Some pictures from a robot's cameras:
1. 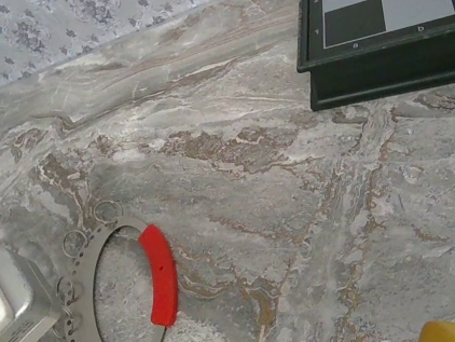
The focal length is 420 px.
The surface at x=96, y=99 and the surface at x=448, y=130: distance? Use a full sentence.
A string stretched from the surface at x=96, y=99 to the surface at x=448, y=130 would measure 0.351 m.
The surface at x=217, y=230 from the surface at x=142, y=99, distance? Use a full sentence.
The real-world distance between the surface at x=217, y=230 and the surface at x=142, y=99 is approximately 0.192 m.
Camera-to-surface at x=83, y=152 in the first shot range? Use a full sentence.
The range from the camera to the surface at x=83, y=152 in the first shot is 0.418 m.
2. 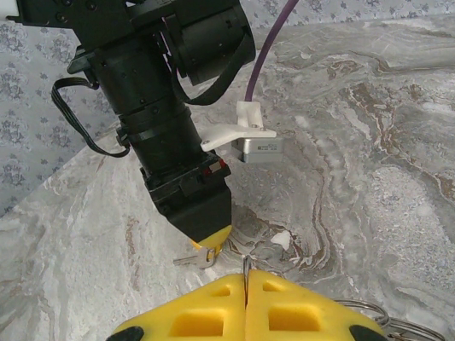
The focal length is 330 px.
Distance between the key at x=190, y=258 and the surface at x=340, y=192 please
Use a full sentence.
The distance of the key at x=190, y=258 from the surface at x=340, y=192 is about 0.170 m.
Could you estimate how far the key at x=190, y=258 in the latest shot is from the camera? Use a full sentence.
Relative to the camera, the key at x=190, y=258 in the latest shot sits at a depth of 0.357 m.
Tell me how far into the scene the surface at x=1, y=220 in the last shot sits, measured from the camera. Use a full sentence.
The surface at x=1, y=220 in the last shot is at a depth of 0.624 m.
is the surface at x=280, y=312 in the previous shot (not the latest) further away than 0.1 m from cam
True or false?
true
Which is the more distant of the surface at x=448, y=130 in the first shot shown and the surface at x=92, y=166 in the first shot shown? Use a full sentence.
Of the surface at x=448, y=130 in the first shot shown and the surface at x=92, y=166 in the first shot shown, the more distant from the viewpoint is the surface at x=92, y=166 in the first shot shown.
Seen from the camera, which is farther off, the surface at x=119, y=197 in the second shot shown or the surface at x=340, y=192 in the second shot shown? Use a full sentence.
Between the surface at x=119, y=197 in the second shot shown and the surface at x=340, y=192 in the second shot shown, the one lying at greater depth is the surface at x=119, y=197 in the second shot shown.
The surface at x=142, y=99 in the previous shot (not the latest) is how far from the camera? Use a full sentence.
From where the picture was taken, the surface at x=142, y=99 in the previous shot (not the latest) is about 0.429 m away.
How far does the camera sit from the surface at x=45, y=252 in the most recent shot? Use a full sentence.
The distance from the camera to the surface at x=45, y=252 in the most recent shot is 0.489 m.
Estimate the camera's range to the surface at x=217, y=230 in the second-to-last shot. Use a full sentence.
Measured from the camera, the surface at x=217, y=230 in the second-to-last shot is 0.297 m away.
